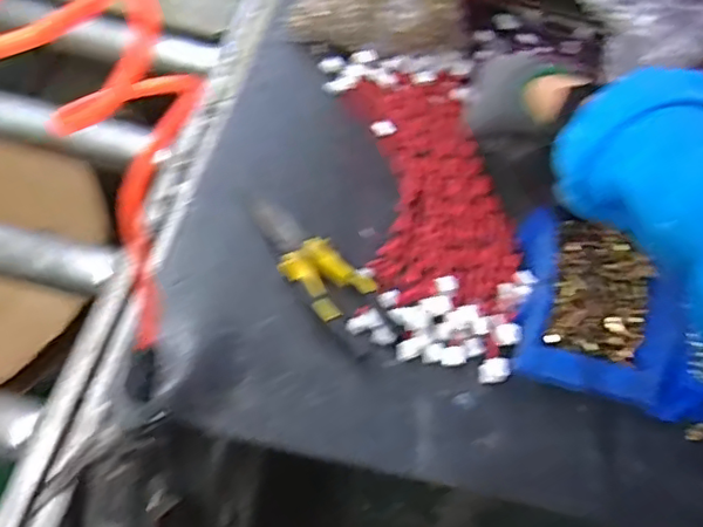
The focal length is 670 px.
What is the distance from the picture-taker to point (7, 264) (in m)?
0.570

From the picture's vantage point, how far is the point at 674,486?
520 mm

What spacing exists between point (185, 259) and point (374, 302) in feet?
0.588

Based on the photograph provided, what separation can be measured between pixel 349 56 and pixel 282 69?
0.076m

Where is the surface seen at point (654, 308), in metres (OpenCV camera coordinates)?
(0.246, 0.037, 0.548)

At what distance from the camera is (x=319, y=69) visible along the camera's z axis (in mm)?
724

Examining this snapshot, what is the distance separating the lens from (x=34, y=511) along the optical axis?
45.5 centimetres

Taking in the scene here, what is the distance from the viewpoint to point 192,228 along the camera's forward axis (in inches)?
24.24

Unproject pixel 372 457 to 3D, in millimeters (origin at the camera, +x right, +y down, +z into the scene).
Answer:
(15, 146, 509)

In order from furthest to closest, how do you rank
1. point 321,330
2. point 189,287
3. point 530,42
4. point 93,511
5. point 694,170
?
point 530,42 > point 189,287 > point 321,330 > point 93,511 > point 694,170

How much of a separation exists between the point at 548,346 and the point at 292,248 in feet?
0.738

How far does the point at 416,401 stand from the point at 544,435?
0.332 feet

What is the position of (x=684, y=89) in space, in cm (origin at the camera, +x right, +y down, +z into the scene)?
(21.3, -11.1, 43.1)

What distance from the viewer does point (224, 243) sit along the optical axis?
60.2cm

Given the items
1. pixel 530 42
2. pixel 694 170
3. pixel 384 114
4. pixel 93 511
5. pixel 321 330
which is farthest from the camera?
pixel 530 42

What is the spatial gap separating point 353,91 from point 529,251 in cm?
25.4

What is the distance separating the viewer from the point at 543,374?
0.531 meters

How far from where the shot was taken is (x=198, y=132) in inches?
25.85

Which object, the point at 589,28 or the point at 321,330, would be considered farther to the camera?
the point at 589,28

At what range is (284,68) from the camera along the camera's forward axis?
0.718 m

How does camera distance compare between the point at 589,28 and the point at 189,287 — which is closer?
the point at 189,287

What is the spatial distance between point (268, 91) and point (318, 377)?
12.70 inches
